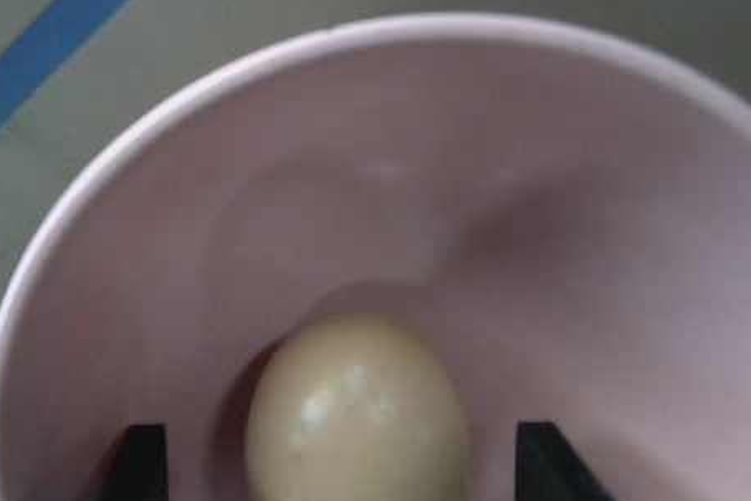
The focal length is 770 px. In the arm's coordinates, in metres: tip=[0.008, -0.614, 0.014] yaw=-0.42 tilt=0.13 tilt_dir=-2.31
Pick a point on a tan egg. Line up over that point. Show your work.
Tan egg: at (358, 445)
Where the gripper would land: (338, 457)
Error right in the image ≈ 0.003 m
Error up in the image ≈ 0.019 m
Image right, in the arm's axes = (cos(yaw), sin(yaw)) = (cos(-0.42), sin(-0.42)) = (0.913, -0.408)
Image up, in the arm's axes = (-sin(yaw), cos(yaw)) = (0.408, 0.913)
Move = error right × image right + error up × image up = 0.003 × (0.913, -0.408) + 0.019 × (0.408, 0.913) = (0.010, 0.016) m
Target = tip + move = (0.008, -0.614) + (0.010, 0.016) = (0.018, -0.598) m
Length of the move = √(0.010² + 0.016²) = 0.019 m
Lined up before the move (within 0.02 m)? 0.019 < 0.02, so yes
